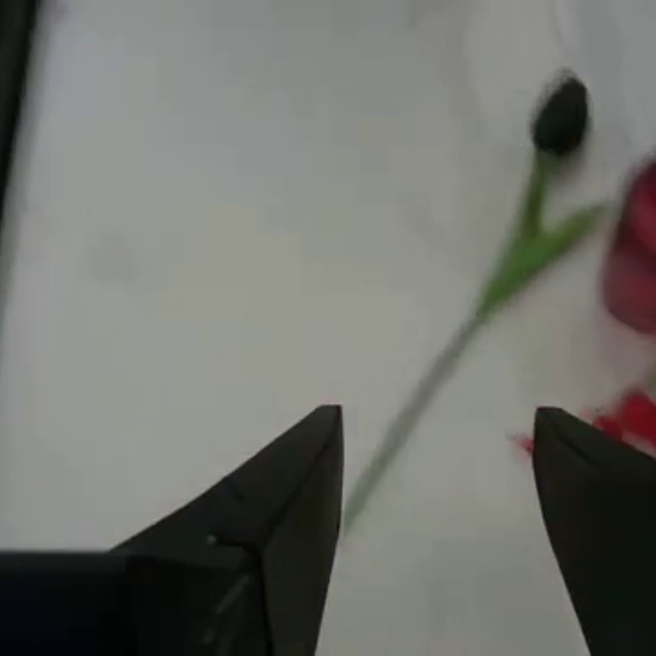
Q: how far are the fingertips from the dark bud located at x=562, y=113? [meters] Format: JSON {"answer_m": 0.288}
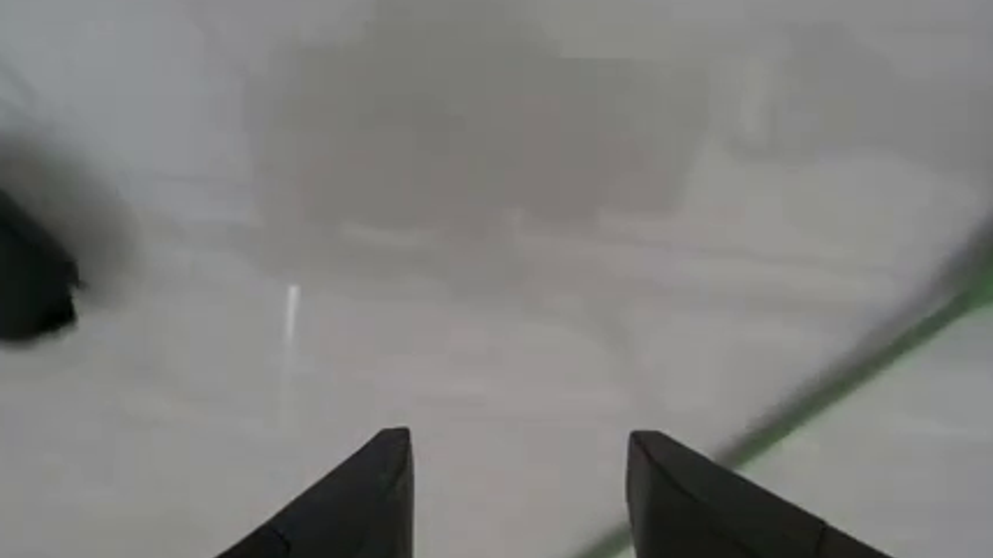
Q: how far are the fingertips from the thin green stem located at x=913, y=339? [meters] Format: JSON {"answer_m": 0.127}
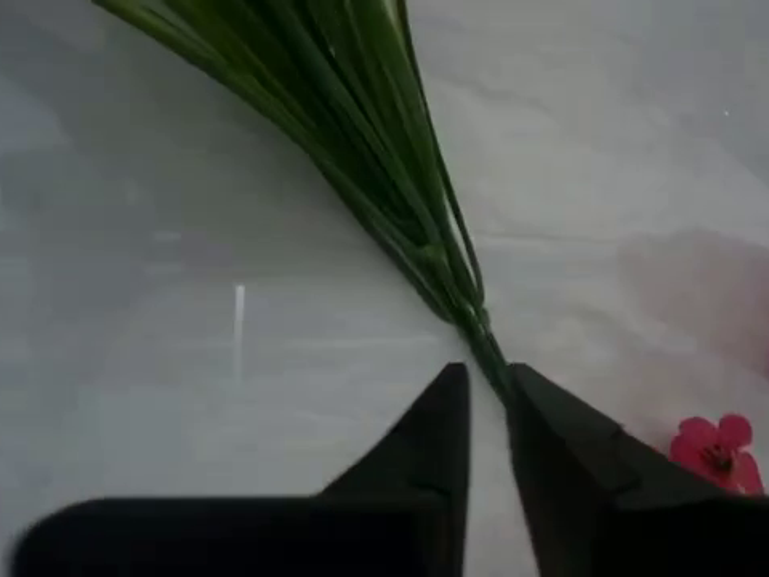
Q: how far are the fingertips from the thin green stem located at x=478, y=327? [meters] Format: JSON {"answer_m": 0.049}
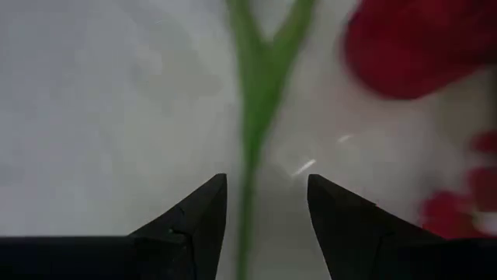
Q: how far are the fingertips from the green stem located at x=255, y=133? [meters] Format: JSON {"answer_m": 0.029}
